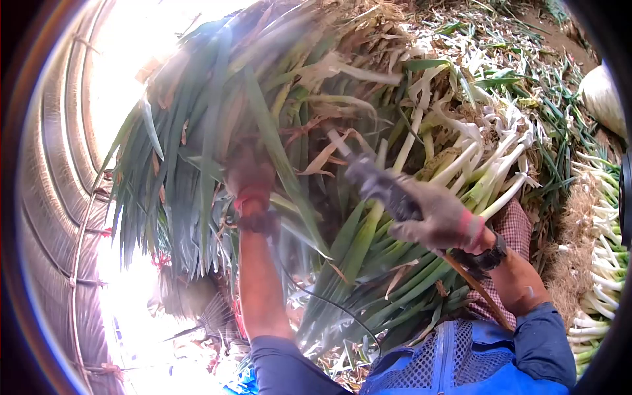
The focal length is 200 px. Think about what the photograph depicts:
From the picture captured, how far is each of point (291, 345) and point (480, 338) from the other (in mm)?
290

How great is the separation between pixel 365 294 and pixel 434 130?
533 mm

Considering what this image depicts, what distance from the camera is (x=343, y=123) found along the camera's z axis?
527mm

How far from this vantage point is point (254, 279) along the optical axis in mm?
273

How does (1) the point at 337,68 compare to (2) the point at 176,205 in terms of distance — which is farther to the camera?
(1) the point at 337,68

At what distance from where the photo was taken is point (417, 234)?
0.24 metres

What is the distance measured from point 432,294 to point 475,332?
0.16 meters

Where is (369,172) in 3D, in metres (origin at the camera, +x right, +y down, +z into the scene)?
(0.061, -0.043, 0.301)

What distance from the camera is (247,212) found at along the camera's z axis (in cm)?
32.7

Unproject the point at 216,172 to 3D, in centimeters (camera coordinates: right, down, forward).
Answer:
(-25.5, -6.4, 40.1)

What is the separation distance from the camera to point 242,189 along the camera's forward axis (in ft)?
1.13

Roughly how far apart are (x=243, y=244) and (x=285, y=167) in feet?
0.58

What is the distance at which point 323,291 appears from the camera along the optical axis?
1.467 feet

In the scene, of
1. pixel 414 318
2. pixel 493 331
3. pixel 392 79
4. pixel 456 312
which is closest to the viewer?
pixel 493 331

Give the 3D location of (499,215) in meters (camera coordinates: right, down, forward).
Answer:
(0.444, 0.040, 0.385)

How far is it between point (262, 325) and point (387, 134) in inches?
21.95

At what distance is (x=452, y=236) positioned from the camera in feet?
0.72

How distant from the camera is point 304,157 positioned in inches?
17.88

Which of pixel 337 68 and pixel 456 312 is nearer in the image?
pixel 456 312

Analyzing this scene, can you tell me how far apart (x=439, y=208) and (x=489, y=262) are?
11.5 centimetres

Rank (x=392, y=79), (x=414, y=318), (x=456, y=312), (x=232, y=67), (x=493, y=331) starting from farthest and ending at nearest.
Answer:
(x=392, y=79) → (x=414, y=318) → (x=232, y=67) → (x=456, y=312) → (x=493, y=331)

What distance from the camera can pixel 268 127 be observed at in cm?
38.1
